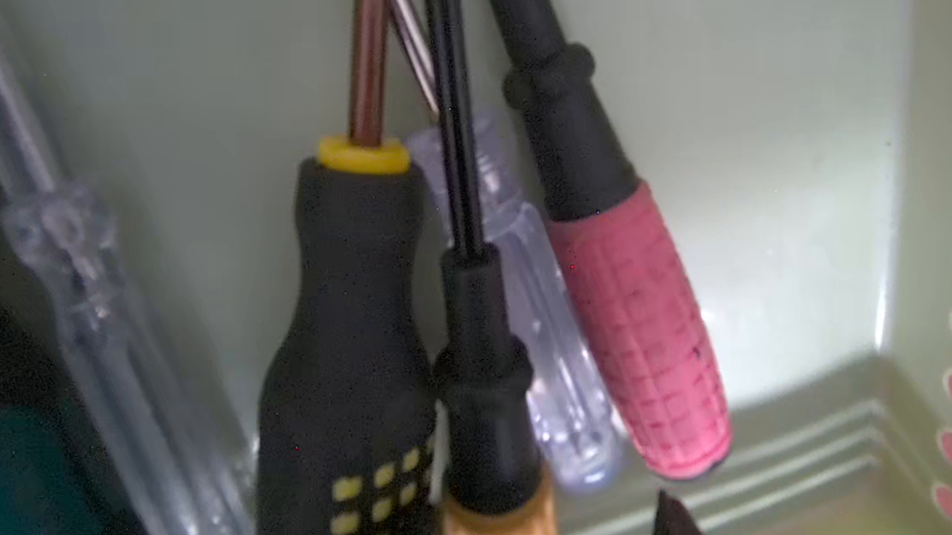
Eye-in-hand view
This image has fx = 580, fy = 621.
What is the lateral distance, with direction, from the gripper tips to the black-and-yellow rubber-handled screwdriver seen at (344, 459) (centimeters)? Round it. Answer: 3 left
